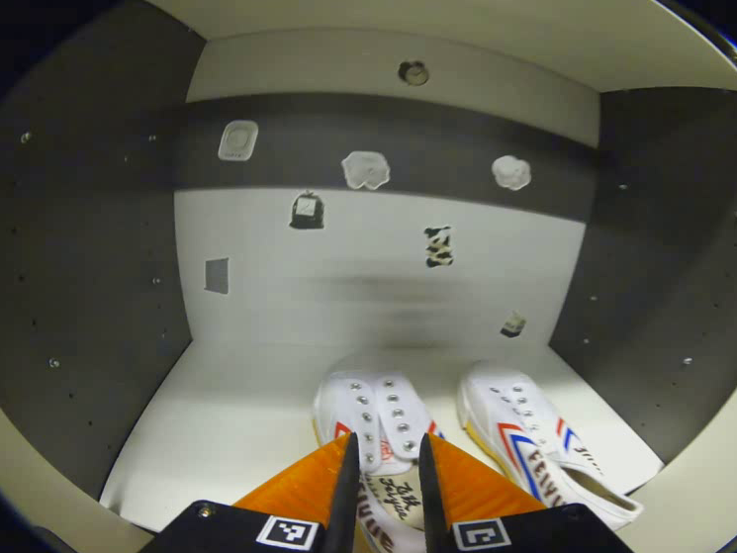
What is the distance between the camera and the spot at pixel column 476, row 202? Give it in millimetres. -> 330 mm
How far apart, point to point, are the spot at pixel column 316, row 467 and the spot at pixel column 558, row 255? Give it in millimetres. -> 391 mm
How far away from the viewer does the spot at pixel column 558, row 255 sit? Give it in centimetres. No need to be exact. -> 36 cm
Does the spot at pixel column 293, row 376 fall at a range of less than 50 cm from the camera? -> yes
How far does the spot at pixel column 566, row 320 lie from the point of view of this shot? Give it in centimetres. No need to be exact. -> 38 cm
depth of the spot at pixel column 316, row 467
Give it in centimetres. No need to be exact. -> 10 cm
